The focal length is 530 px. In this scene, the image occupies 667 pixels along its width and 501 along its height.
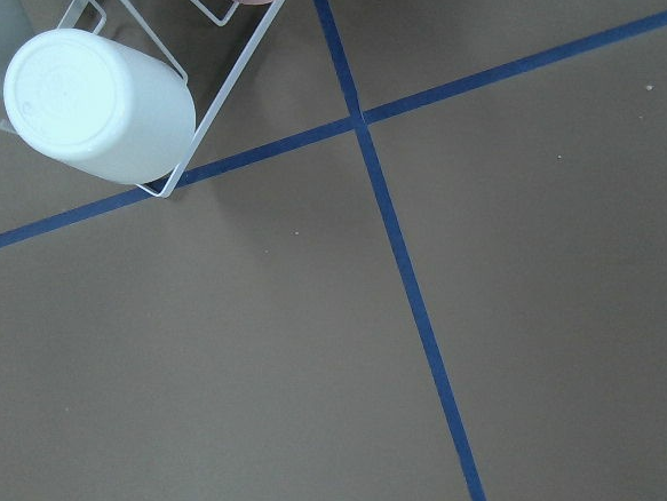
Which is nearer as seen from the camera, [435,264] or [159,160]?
[159,160]

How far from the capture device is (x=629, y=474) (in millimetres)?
378

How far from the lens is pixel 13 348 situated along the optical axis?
1.331ft

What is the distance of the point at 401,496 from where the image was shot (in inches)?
15.34

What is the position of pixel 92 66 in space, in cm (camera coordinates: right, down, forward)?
(-10.5, -8.0, 22.9)

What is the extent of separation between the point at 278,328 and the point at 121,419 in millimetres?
139

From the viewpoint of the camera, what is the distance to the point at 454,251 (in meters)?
0.382

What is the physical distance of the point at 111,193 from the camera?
0.397 meters

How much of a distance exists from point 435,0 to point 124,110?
9.73 inches

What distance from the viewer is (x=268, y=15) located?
378 millimetres

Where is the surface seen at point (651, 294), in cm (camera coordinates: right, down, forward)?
(22.2, 3.1, 37.4)

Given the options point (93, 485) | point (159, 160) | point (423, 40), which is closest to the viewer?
point (159, 160)

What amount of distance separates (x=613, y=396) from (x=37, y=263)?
17.10 inches

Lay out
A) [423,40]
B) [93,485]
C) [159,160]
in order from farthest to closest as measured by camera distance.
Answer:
[93,485], [423,40], [159,160]

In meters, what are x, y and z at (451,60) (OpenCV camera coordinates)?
(0.083, -0.135, 0.378)

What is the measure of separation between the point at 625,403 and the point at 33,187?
0.461 metres

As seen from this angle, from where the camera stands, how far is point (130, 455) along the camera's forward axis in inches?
15.84

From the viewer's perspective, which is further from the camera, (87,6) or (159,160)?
(87,6)

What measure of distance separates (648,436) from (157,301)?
0.366m

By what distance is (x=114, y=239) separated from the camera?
39.8 centimetres

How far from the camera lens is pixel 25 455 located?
0.408 meters

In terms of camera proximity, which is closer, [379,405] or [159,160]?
[159,160]

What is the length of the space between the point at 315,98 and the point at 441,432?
0.848ft
